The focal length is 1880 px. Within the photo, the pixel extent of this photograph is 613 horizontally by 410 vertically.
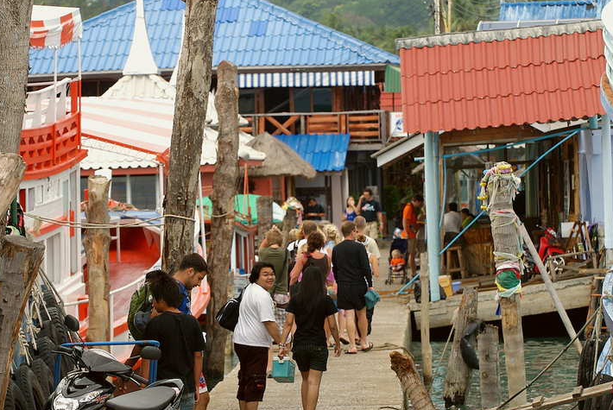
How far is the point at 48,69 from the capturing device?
63.3 metres

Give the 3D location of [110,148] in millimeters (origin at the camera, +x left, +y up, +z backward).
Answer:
(4099, 1194, -39426)

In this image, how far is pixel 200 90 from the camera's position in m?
20.5

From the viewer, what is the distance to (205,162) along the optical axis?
1742 inches

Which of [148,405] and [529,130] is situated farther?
[529,130]

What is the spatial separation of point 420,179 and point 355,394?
41734 mm

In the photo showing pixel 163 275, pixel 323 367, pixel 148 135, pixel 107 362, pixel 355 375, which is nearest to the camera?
pixel 107 362

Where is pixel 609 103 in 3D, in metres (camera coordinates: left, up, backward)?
(-2.92, 0.98, -18.17)

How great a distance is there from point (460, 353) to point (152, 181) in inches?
862

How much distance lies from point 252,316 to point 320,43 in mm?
45978

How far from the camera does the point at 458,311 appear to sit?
938 inches

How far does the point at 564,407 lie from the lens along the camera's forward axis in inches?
988

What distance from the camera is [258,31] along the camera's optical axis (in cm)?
6489

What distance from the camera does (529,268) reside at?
1253 inches

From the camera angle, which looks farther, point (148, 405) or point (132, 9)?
point (132, 9)

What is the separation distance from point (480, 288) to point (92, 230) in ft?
35.4

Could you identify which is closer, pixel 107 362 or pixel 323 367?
pixel 107 362

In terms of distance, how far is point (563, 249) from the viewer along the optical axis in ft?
108

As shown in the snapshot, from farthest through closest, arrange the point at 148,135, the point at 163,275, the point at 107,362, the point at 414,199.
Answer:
the point at 414,199, the point at 148,135, the point at 163,275, the point at 107,362

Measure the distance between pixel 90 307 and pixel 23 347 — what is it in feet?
25.2

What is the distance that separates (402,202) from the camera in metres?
62.4

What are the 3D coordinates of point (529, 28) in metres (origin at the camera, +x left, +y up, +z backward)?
(-3.89, 3.07, -32.80)

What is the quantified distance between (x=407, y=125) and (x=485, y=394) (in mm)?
11039
